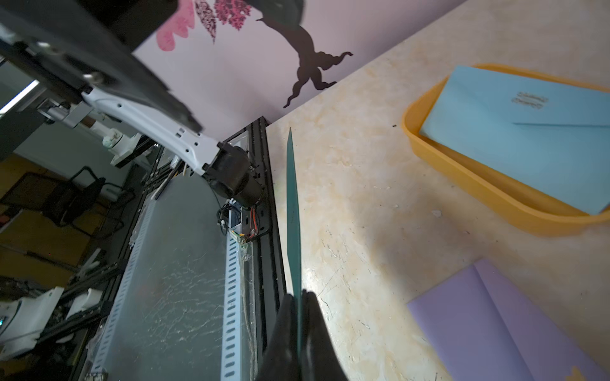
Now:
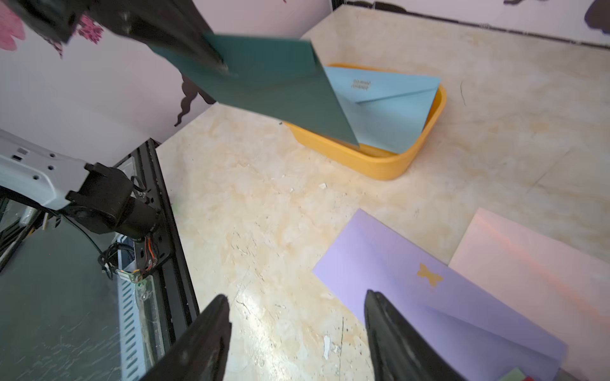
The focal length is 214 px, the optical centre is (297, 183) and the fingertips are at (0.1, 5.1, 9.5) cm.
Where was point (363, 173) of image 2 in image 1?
[501, 215]
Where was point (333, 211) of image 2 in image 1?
[446, 248]
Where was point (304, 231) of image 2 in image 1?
[403, 258]
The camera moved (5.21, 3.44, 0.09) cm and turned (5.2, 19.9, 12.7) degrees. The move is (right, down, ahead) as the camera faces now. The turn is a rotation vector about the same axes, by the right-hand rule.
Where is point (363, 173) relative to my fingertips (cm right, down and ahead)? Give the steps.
Same point in image 1: (501, 215)
Lens distortion: small
With the camera's turn undone = (501, 215) rotated by (-5.2, -19.9, -12.7) degrees = (396, 197)
Disparity in x = 396 - 363 = 33 px
Pixels from centre = 396 - 297 = 99 px
Depth = (focal length * move right - pixels from centre * move ahead) / disparity = (214 * 5.21 - 99 * 0.09) / 33 = (1114.94 - 8.91) / 33 = 1106.03 / 33 = 33.5 cm
Right of the camera = (x - centre x) * depth / focal length = (363 - 297) * 33.5 / 214 = 10.3 cm
Down from the camera = (y - centre y) * depth / focal length = (173 - 183) * 33.5 / 214 = -1.6 cm
Offset = (right, down, depth) - fingertips = (10.3, -1.6, 33.5) - (0.1, 5.1, 9.5) = (10.2, -6.7, 24.0) cm
Between the fingers? no
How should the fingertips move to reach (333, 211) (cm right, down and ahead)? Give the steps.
Same point in image 1: (446, 248)
Lens distortion: small
With the camera's turn undone = (446, 248) rotated by (-5.2, -19.9, -12.7) degrees = (367, 235)
Disparity in x = 367 - 333 = 34 px
Pixels from centre = 367 - 297 = 70 px
Depth = (focal length * move right - pixels from centre * move ahead) / disparity = (214 * 5.21 - 70 * 0.09) / 34 = (1114.94 - 6.3) / 34 = 1108.64 / 34 = 32.6 cm
Right of the camera ~ 5.4 cm
Down from the camera ~ 4.0 cm
Offset = (right, down, depth) - fingertips = (5.4, 4.0, 32.6) - (0.1, 5.1, 9.5) = (5.3, -1.1, 23.1) cm
Between the fingers? no
